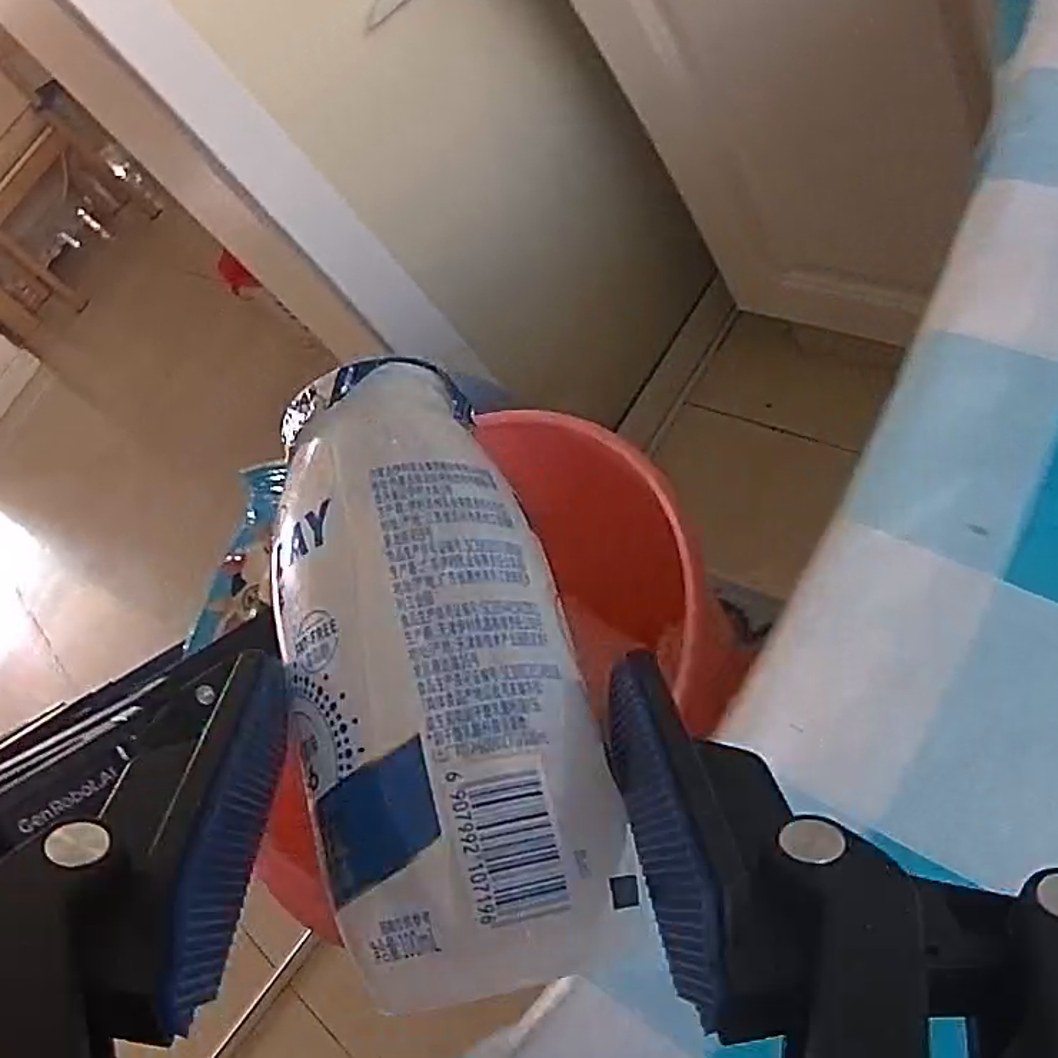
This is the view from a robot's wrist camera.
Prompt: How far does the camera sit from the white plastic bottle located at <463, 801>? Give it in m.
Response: 0.095 m

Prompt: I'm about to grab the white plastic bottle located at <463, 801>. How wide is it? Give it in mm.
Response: 38 mm

